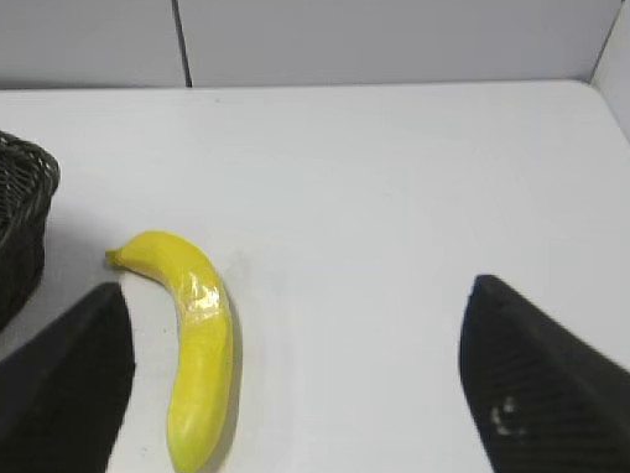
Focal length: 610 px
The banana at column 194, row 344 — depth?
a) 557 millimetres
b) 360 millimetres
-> b) 360 millimetres
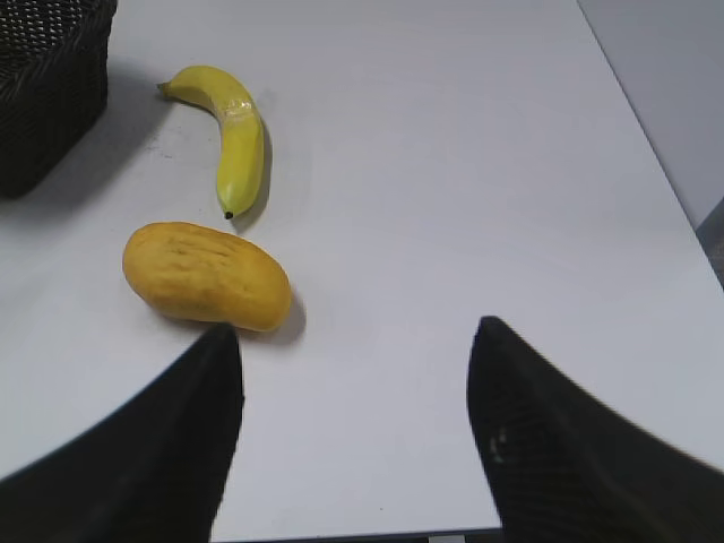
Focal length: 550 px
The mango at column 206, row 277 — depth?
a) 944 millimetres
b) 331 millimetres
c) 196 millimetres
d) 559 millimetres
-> b) 331 millimetres
